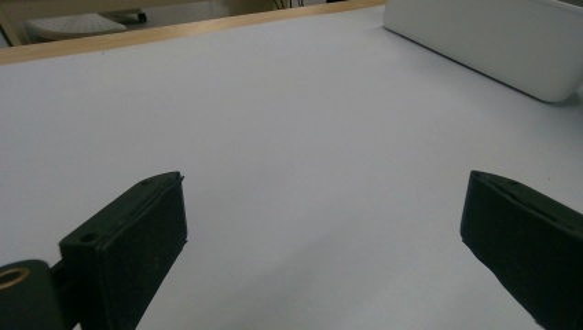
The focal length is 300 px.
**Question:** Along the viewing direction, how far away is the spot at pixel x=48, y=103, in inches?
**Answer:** 10.0 inches.

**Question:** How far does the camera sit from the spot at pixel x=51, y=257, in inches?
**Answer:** 6.2 inches.

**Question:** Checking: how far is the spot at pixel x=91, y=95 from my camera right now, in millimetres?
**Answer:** 267 millimetres.

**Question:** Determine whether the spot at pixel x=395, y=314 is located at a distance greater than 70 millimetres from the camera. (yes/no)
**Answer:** Yes.

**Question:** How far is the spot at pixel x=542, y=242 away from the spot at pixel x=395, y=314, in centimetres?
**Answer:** 10.6 centimetres.

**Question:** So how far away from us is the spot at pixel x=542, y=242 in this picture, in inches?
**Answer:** 2.7 inches.

